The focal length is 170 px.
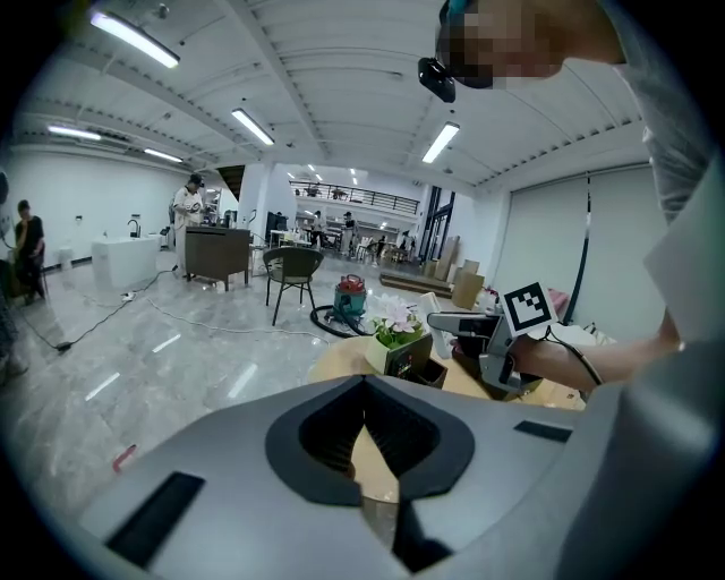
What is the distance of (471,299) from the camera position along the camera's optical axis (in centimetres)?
307.6

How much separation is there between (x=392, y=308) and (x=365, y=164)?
4.364 m

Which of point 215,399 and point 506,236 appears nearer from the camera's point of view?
point 215,399

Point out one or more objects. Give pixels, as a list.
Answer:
- small dark brown container [414,360]

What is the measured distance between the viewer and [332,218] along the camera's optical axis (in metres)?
5.359

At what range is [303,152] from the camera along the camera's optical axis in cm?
333.8

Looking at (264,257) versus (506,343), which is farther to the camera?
(264,257)

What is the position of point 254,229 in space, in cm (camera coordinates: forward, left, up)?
(403.7, 287.2, 171.0)

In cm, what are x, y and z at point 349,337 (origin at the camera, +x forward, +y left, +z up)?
(142.0, 9.6, -37.8)

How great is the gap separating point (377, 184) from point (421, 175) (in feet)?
5.714

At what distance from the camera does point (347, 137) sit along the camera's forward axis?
2.699 metres

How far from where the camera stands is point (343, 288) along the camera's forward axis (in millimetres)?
1578

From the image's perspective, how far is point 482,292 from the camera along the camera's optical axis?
2830mm

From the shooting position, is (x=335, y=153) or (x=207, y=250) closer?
(x=207, y=250)

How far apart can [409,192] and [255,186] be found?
4557 mm

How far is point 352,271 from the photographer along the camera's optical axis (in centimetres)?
430.5

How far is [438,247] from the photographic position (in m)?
5.137

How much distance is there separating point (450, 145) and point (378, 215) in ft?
10.197
